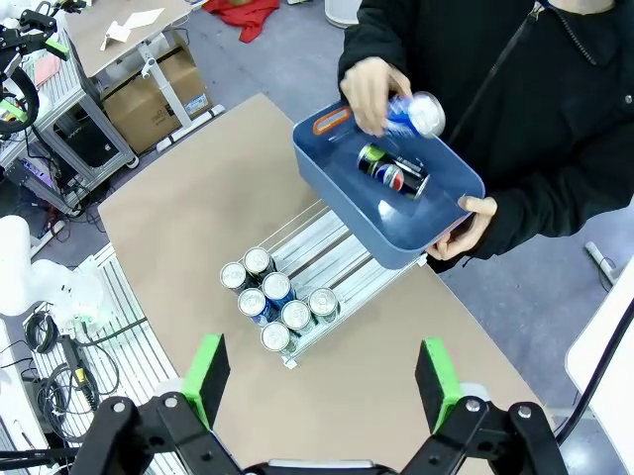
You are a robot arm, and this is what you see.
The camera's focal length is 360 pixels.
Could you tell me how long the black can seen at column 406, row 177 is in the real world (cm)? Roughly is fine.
12 centimeters
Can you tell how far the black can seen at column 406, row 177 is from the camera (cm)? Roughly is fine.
57 centimeters
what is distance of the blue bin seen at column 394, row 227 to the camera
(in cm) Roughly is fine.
59 centimeters
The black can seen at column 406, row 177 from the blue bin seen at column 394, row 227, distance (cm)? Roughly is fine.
9 centimeters
